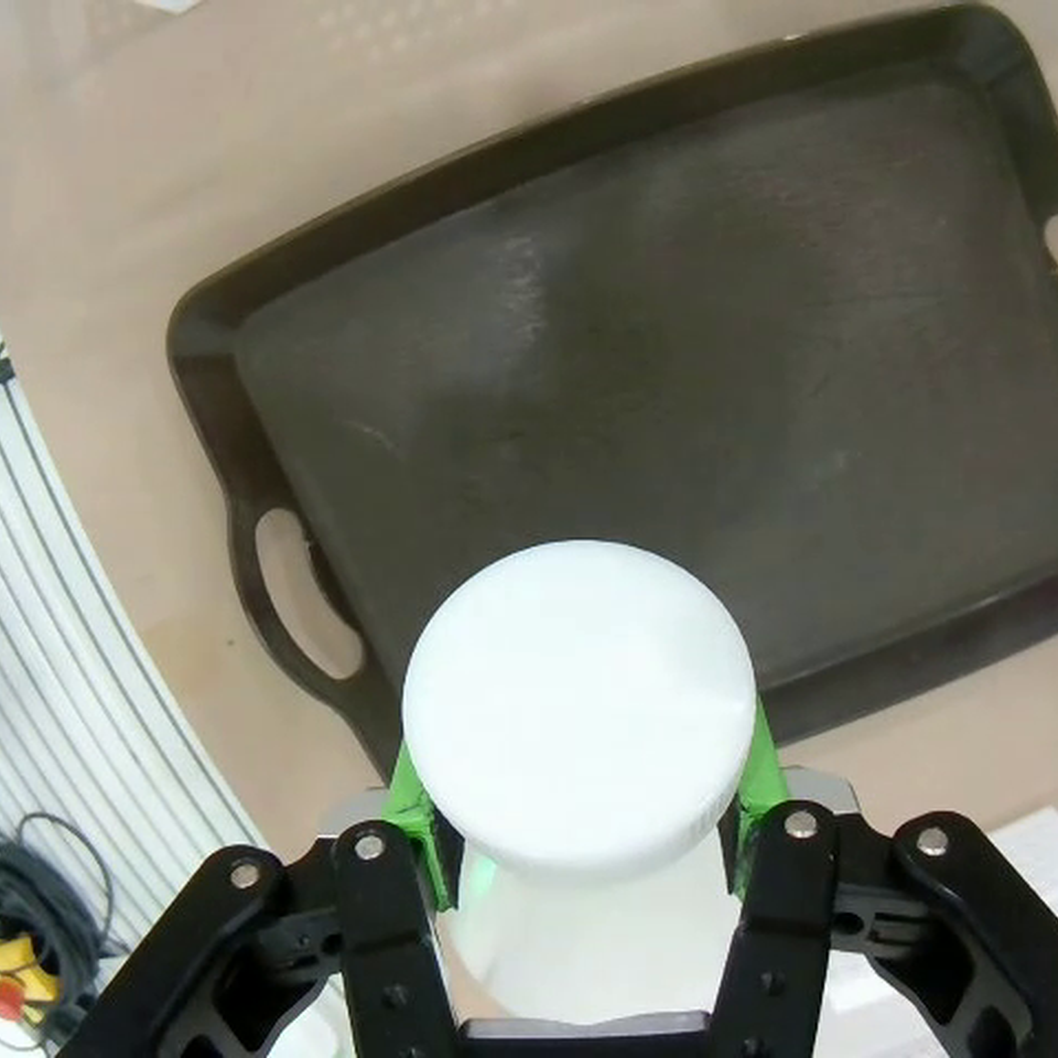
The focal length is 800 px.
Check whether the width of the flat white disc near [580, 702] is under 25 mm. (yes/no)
No

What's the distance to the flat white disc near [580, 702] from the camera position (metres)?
Approx. 0.109 m

